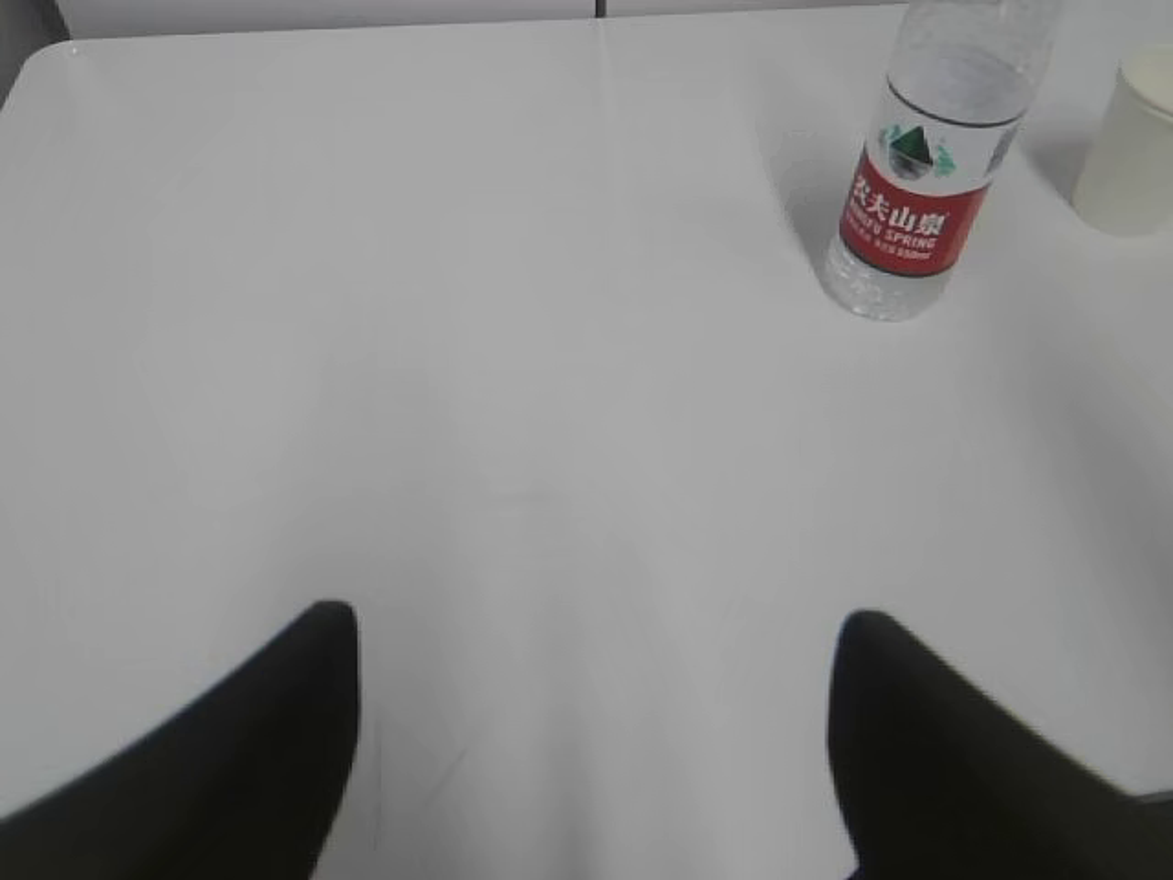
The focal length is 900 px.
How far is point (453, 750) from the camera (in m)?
0.325
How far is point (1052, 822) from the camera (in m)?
0.071
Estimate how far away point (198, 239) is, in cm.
51.1
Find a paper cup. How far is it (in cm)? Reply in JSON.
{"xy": [1131, 149], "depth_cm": 46.2}
